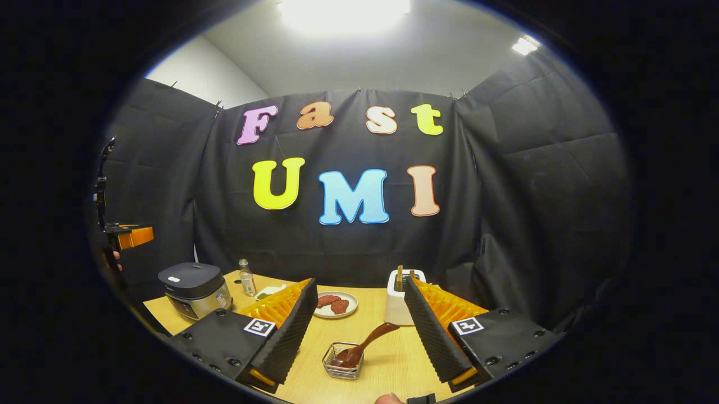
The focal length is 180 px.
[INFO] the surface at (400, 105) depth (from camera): 110.0 cm
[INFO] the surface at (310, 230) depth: 95.7 cm
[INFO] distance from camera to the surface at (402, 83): 223.3 cm
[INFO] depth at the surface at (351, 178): 100.0 cm
